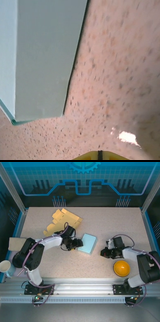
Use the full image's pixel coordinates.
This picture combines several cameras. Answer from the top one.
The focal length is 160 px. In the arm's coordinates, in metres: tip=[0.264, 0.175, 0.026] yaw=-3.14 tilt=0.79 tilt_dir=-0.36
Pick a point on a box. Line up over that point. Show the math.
Box: at (28, 53)
Where the gripper would land: (122, 146)
Offset right in the image ≈ -0.049 m
Offset up in the image ≈ 0.062 m
Image right, in the arm's axes = (cos(yaw), sin(yaw)) = (cos(-3.14), sin(-3.14)) = (-1.000, -0.002)
Image up, in the arm's axes = (-sin(yaw), cos(yaw)) = (0.002, -1.000)
Move = offset right × image right + offset up × image up = -0.049 × (-1.000, -0.002) + 0.062 × (0.002, -1.000) = (0.049, -0.062) m
New position = tip + move = (0.264, 0.175) + (0.049, -0.062) = (0.313, 0.113) m
Length of the move = √(0.049² + (-0.062)²) = 0.079 m
Lined up to begin with (within 0.02 m)? 0.079 ≥ 0.02, so no
